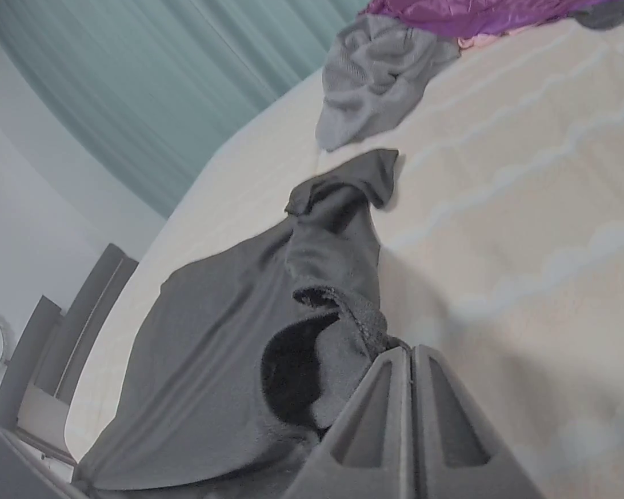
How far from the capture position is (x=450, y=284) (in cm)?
15.7

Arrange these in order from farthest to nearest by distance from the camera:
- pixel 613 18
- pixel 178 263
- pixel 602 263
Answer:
pixel 178 263 > pixel 613 18 > pixel 602 263

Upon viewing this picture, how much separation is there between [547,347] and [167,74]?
213.9cm

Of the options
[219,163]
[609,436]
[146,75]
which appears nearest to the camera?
[609,436]

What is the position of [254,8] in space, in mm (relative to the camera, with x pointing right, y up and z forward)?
(-379, 1195, 1259)

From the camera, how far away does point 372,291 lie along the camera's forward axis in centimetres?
18.9

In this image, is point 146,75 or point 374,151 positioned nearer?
point 374,151

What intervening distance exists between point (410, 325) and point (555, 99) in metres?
0.205

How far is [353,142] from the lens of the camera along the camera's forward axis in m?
0.357

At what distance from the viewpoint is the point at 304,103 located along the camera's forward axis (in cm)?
78.4

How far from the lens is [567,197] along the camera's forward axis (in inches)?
4.78

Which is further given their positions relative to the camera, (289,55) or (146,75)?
(146,75)

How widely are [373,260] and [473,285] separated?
0.079m

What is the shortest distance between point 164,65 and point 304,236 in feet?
6.396

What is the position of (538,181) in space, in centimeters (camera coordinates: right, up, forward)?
(13.6, 3.8, 14.1)

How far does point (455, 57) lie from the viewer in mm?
314

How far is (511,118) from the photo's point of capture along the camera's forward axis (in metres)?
0.185

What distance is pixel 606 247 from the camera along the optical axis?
9.4cm

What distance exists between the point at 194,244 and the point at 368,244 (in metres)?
0.491

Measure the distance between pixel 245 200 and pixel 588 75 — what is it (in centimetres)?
53.1

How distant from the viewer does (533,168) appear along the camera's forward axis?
14.8cm

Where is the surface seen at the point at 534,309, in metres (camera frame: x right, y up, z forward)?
(0.100, -0.032, 0.113)
